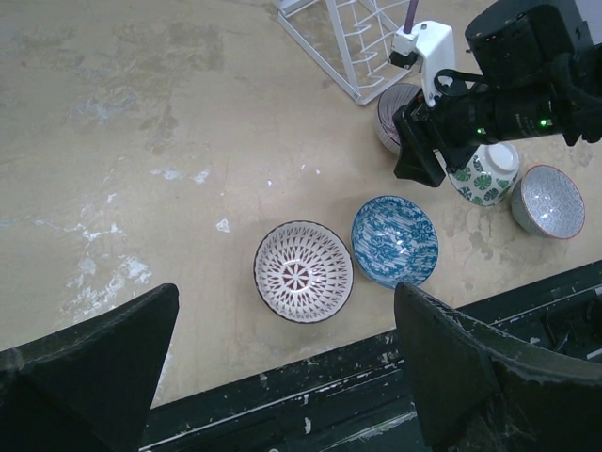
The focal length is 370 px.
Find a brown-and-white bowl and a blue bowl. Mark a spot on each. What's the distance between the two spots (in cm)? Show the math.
Brown-and-white bowl: pixel (302, 271), depth ≈ 44.9 cm
Blue bowl: pixel (395, 239), depth ≈ 49.8 cm
Offset in the image plane ≈ 13.2 cm
Depth offset = 49.8 − 44.9 = 4.9 cm
Total distance = √(offset in the image plane² + depth offset²) = √(13.2² + 4.9²) = 14.1 cm
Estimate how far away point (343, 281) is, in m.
0.42
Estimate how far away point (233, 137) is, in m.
0.49
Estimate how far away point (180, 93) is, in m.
0.49
